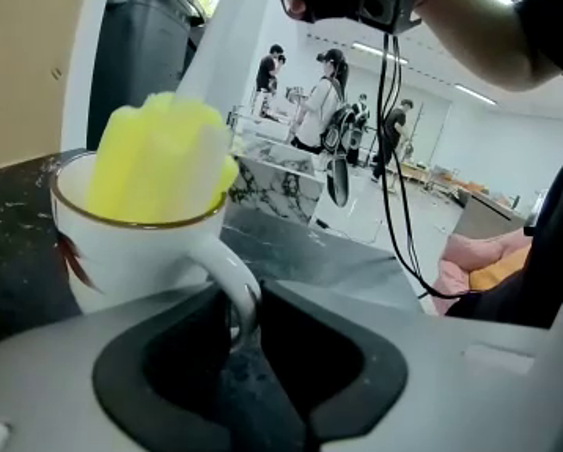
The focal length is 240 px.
[request] Compute the depth of pixel x=246, y=306 in camera coordinates. Reply in plain English.
[reply] Around 105 millimeters.
[request] For pixel x=250, y=194 and pixel x=38, y=109, whose distance to the camera is larger? Reply in plain English.
[reply] Pixel x=250, y=194 is farther.
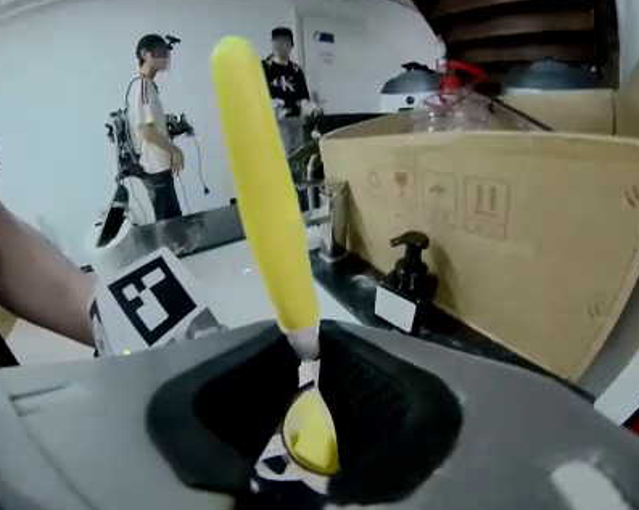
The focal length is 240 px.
[request] Compute the depth of pixel x=485, y=280 in camera coordinates. Reply in plain English.
[reply] Around 283 millimeters.
[request] For pixel x=296, y=8 and pixel x=457, y=211, whose distance to the camera is larger? Reply in plain English.
[reply] Pixel x=296, y=8 is farther.
